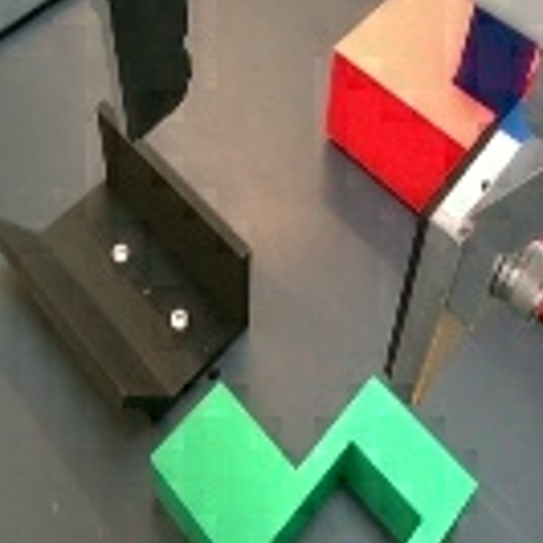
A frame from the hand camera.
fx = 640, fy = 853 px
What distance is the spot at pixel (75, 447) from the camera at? 31.5 centimetres
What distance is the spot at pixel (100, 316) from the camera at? 34.2 centimetres
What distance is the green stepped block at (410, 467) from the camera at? 28.7 centimetres
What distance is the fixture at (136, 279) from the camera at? 36.2 centimetres
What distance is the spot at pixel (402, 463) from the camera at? 28.8 centimetres
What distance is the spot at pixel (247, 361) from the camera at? 34.6 centimetres
